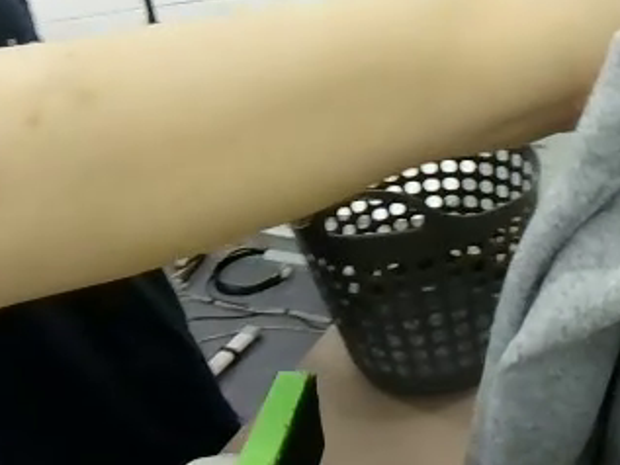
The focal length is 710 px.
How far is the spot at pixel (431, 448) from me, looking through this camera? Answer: approximately 613 mm
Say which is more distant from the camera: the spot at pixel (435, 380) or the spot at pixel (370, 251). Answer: the spot at pixel (435, 380)
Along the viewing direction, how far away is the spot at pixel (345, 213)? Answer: approximately 740 mm
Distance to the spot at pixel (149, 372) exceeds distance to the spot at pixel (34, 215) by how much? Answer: approximately 447 mm
